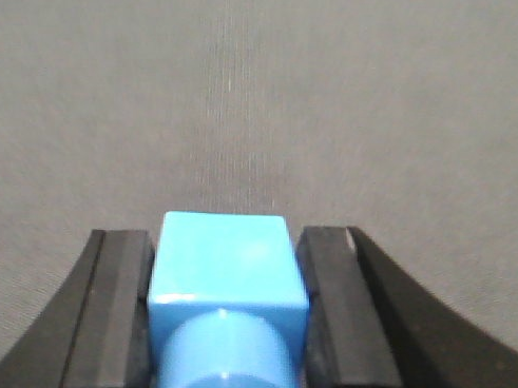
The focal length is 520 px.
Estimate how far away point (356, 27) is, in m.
0.439
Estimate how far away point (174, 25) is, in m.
0.426
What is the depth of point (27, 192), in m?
0.321
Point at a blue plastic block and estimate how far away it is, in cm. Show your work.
Pixel: (227, 291)
Opposite edges: (148, 304), (308, 304)
Size in pixels = 308 - 148 = 160 px
Physical size ≈ 2.8 cm
Depth = focal length × physical size / size in pixels = 520 × 2.8 / 160 = 9.1 cm
